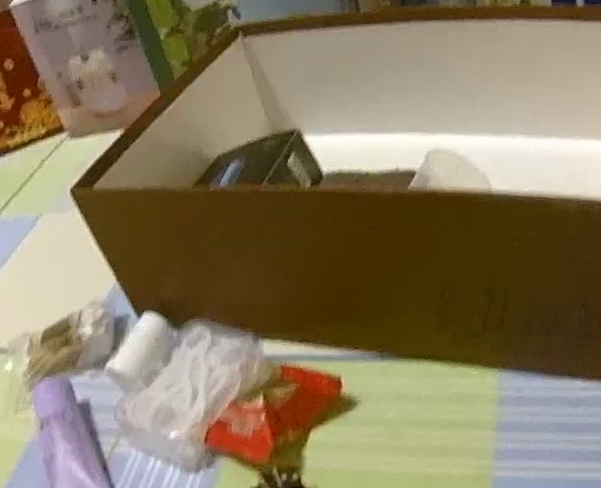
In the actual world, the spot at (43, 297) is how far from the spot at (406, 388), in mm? 318
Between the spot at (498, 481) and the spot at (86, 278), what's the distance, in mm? 367
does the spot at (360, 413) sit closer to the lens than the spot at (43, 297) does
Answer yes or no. yes
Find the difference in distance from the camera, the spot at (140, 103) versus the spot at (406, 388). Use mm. 343
